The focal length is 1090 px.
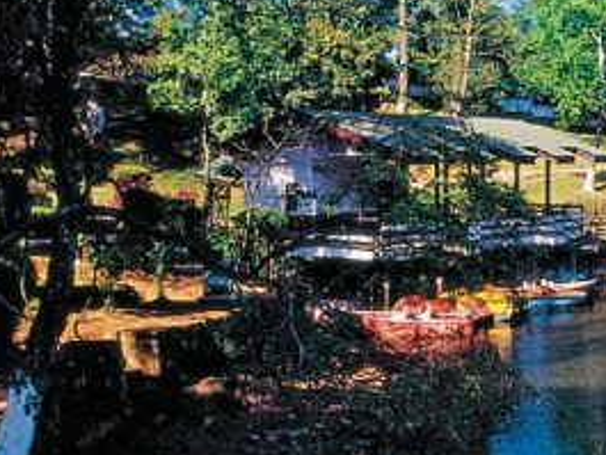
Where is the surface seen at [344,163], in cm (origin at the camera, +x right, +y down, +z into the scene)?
(126, -196, 3320)

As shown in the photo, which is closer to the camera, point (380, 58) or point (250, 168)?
point (250, 168)

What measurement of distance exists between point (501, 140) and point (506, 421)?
597 inches

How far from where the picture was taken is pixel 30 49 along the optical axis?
689 cm

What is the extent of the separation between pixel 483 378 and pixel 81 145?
16250 mm

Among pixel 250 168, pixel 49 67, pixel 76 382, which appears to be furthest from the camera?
pixel 250 168

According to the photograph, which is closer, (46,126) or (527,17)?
(46,126)

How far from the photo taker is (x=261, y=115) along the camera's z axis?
36.2 m

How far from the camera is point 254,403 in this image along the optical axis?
2024 centimetres

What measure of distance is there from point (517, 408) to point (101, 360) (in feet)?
30.9

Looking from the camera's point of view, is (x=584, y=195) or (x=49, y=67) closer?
(x=49, y=67)

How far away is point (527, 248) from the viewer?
34768 mm

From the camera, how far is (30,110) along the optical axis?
743 cm

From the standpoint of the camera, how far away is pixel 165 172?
37.0 meters

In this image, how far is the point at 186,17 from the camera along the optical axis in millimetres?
26324

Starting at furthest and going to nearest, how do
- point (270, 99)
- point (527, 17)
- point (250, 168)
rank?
point (527, 17)
point (270, 99)
point (250, 168)

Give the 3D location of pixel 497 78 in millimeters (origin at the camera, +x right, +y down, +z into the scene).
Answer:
(9167, -7005, 50485)

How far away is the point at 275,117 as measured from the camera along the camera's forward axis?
37.6 metres

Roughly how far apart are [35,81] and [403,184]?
955cm

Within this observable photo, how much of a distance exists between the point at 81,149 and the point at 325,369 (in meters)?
14.9

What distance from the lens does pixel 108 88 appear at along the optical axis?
12.0 m

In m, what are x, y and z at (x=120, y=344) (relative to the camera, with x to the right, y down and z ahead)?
(-2.98, 1.90, 18.27)

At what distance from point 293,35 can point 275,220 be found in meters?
19.4
